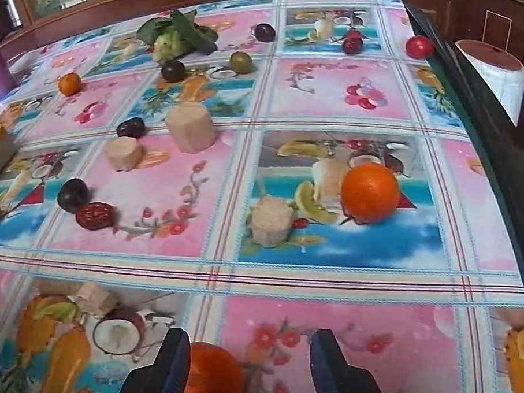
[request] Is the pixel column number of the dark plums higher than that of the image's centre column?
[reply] No
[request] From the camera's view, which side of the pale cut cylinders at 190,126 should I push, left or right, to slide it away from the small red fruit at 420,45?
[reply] Right
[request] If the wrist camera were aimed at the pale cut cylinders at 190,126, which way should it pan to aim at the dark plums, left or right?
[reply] Left
